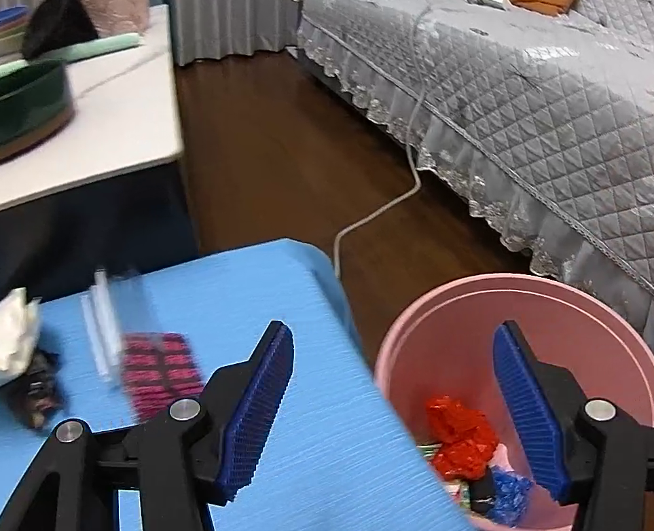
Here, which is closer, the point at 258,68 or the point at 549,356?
the point at 549,356

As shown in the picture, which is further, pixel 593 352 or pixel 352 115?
pixel 352 115

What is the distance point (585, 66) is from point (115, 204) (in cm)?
63.4

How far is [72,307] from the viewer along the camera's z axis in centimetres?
30.7

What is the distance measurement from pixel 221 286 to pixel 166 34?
0.588 metres

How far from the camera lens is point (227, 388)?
0.091 metres

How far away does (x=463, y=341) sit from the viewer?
0.406 metres

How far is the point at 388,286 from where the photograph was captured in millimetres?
774

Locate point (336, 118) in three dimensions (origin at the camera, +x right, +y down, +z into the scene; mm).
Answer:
(24, -492, 1349)

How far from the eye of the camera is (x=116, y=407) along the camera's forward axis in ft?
0.811

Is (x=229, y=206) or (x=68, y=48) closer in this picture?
(x=68, y=48)

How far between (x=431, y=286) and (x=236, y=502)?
62.7 cm

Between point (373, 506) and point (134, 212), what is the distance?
0.858ft

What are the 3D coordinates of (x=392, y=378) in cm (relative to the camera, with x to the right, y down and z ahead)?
(5.1, 9.4, 33.3)

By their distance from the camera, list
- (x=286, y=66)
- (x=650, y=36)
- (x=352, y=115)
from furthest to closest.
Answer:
(x=286, y=66)
(x=352, y=115)
(x=650, y=36)

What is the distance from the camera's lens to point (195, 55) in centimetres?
188.9

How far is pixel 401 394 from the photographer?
1.234ft

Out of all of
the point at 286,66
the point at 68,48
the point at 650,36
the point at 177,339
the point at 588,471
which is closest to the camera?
the point at 588,471

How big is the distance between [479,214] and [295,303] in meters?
0.578

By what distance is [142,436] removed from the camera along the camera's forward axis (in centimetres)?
7.3

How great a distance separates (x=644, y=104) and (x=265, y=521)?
60.2 centimetres

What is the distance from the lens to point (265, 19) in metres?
1.879

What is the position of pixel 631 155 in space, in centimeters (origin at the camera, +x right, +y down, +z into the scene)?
(39.8, -13.9, 43.0)
